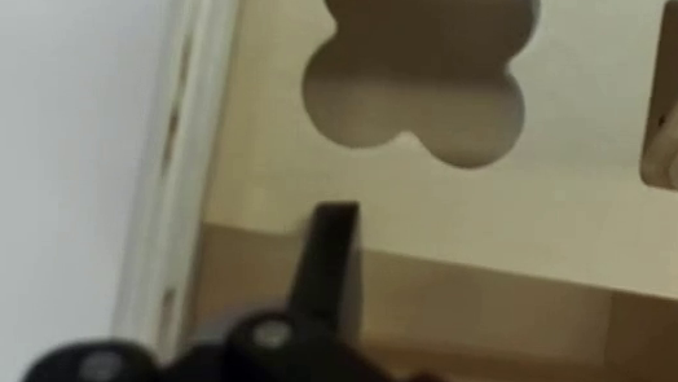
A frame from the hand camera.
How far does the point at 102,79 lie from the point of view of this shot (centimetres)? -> 27.1 cm.
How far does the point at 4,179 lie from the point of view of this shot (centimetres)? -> 26.7 cm.
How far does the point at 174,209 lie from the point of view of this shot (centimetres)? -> 15.0 cm.
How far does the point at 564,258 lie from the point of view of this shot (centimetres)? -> 16.2 cm.
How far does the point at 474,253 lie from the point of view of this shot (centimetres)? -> 16.0 cm.
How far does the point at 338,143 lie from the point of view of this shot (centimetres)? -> 16.2 cm.
